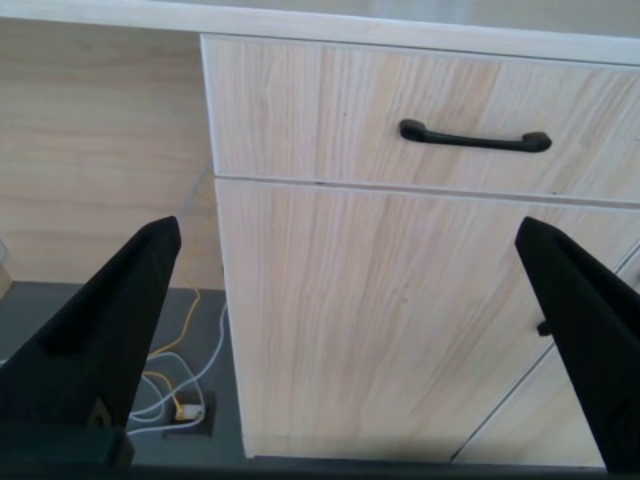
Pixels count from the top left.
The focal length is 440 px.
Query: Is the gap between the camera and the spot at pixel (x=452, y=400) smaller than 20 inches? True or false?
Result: false
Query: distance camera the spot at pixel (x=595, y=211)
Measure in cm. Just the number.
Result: 39.7
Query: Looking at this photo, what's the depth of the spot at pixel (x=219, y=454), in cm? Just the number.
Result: 107.6
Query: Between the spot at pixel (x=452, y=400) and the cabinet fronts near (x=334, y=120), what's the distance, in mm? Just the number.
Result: 505
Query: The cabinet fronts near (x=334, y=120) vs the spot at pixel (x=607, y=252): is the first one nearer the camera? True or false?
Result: true
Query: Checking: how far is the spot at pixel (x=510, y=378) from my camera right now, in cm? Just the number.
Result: 61.5
